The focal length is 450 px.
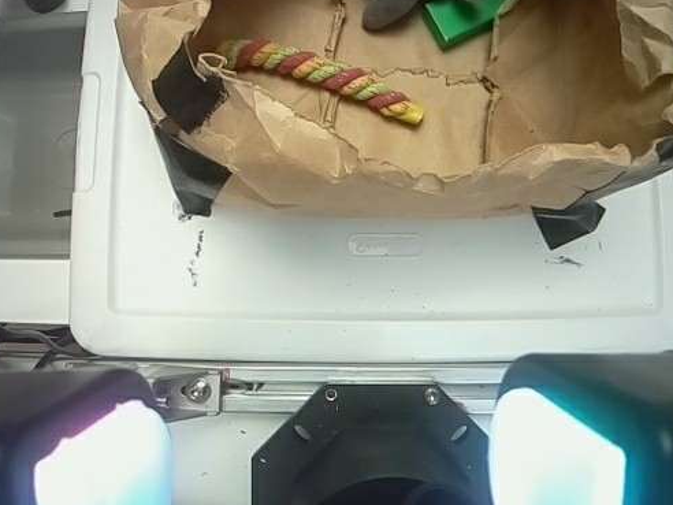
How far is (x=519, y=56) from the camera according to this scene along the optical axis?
29.7 cm

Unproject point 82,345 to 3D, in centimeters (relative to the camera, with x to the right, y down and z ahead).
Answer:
(-16.6, 6.1, 28.5)

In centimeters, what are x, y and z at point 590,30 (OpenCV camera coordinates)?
(16.2, -14.0, 27.7)

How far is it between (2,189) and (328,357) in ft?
0.875

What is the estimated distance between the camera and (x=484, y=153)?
11.66 inches

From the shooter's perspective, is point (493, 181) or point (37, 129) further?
point (37, 129)

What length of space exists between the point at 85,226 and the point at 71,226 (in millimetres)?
11

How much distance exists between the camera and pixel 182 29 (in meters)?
0.178

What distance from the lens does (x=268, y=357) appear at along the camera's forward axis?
0.287 m

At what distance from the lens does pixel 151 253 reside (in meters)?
0.289

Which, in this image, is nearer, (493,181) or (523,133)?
(493,181)

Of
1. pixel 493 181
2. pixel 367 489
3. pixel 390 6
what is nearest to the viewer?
pixel 493 181

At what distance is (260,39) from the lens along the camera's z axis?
0.296 m

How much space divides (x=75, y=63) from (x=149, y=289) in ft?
0.581

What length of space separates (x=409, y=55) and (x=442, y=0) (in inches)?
1.59

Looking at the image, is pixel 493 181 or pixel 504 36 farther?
pixel 504 36

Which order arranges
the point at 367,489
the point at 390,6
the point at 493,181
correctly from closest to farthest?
the point at 493,181 < the point at 367,489 < the point at 390,6

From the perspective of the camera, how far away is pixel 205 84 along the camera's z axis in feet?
0.545

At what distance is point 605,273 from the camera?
0.973 ft

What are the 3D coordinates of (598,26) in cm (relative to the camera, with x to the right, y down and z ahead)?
(15.9, -13.6, 26.4)

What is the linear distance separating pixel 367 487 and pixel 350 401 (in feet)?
0.220

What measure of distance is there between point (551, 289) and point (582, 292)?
0.020 m

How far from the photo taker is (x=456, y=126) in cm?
29.8
